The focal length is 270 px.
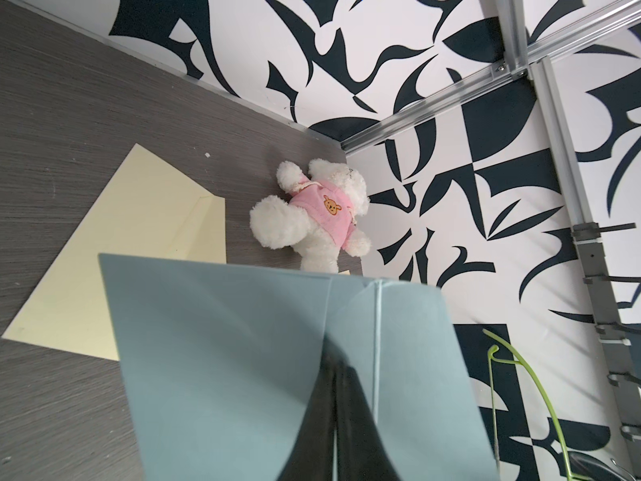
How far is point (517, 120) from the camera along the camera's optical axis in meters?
0.53

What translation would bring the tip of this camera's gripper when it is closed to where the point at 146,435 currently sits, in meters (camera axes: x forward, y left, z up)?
(0.040, 0.088, -0.041)

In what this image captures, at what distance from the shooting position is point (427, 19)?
0.41 meters

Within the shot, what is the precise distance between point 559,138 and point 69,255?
747 mm

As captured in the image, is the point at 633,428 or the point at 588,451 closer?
the point at 633,428

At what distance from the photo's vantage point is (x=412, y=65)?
1.670 ft

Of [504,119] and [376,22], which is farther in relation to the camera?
[504,119]

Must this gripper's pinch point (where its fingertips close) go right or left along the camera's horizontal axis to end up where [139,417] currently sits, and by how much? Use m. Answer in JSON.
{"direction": "left", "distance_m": 0.091}

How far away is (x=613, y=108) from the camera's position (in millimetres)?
446

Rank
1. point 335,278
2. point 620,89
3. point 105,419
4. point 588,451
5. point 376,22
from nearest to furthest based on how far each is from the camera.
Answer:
point 335,278
point 105,419
point 376,22
point 620,89
point 588,451

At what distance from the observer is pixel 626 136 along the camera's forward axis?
43.7cm

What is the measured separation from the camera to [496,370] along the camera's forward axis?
0.56m

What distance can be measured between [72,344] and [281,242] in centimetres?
23.7

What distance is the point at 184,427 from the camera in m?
0.13

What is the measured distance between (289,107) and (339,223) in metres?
0.27

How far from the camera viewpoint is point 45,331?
261mm

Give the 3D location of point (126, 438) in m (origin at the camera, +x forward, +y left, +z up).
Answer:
(0.293, 0.200, -0.191)

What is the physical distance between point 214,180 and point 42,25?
226 millimetres

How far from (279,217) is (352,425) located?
325mm

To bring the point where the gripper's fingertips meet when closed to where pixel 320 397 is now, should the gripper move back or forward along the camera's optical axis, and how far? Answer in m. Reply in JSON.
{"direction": "back", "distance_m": 0.019}

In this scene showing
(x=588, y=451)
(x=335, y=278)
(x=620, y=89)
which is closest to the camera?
(x=335, y=278)

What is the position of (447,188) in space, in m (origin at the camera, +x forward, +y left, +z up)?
(0.625, -0.304, 0.116)

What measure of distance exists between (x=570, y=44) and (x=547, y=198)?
26.4 centimetres

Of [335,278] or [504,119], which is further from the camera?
[504,119]

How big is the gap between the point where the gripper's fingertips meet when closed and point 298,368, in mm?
13

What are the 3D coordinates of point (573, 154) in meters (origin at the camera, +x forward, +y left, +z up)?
(0.459, -0.457, 0.144)

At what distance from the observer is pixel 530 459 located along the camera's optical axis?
20.84 inches
